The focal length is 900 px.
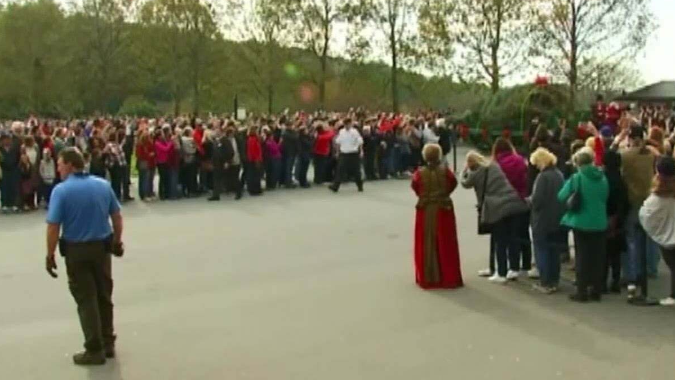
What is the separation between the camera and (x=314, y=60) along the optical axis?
2133 inches

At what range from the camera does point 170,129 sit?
22765mm

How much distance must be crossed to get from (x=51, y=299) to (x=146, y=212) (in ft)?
26.9

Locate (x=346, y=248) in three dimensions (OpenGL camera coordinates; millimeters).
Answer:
(134, -881, -13530)

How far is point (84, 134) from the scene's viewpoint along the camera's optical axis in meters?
25.0

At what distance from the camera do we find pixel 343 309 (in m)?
9.51

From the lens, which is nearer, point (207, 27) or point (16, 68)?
point (207, 27)

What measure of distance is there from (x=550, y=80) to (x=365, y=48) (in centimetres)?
1417

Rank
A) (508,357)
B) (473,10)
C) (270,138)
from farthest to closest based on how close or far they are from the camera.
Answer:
(473,10), (270,138), (508,357)

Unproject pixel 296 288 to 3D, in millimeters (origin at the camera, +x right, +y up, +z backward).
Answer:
(-482, -1175, -10663)

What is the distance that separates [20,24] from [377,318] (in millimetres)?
60709

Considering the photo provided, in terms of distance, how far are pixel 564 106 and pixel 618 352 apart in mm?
24486

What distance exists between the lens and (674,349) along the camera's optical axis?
769cm

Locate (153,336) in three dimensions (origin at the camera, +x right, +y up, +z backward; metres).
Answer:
(-1.74, -1.39, -8.59)

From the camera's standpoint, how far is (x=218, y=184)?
20.7 m

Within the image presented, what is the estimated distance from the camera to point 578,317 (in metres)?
8.93

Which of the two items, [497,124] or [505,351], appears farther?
[497,124]

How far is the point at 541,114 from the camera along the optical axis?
30115mm

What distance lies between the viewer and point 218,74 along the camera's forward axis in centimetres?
5503

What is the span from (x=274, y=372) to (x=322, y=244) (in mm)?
6682

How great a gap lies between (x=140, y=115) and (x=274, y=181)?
112 ft

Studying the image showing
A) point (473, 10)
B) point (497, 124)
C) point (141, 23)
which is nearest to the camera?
point (497, 124)
